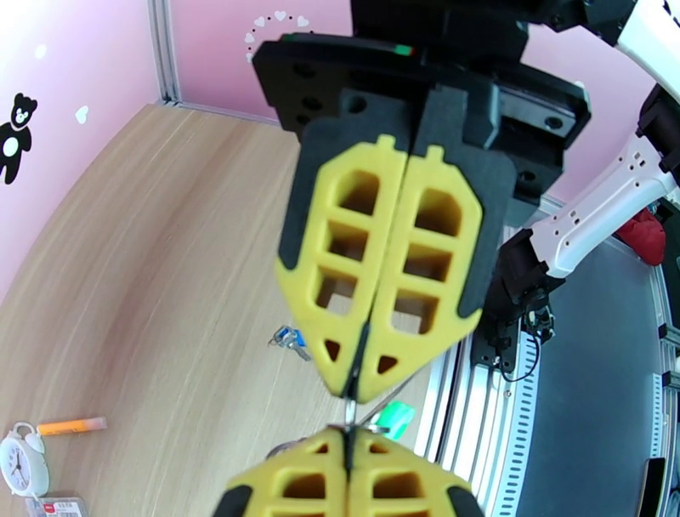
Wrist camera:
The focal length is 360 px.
distance from camera to pixel (233, 420)? (Unit: mm)
372 mm
distance from camera to pixel (617, 223)? (Unit: mm)
303 mm
distance from camera to pixel (66, 248)? (Unit: mm)
442 mm
distance from camera to pixel (73, 104)? (Unit: mm)
433 mm
distance from camera to pixel (478, 441)? (Unit: mm)
395 mm
distance from camera to pixel (499, 102)? (Unit: mm)
76 mm
